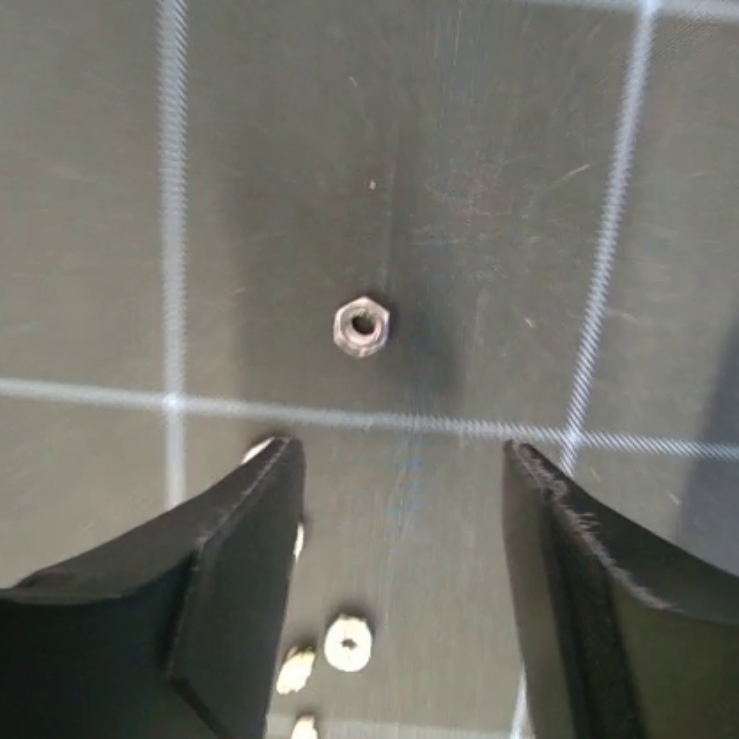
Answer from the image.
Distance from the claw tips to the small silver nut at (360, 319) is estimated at 4.5 cm.
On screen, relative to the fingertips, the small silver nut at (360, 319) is higher.
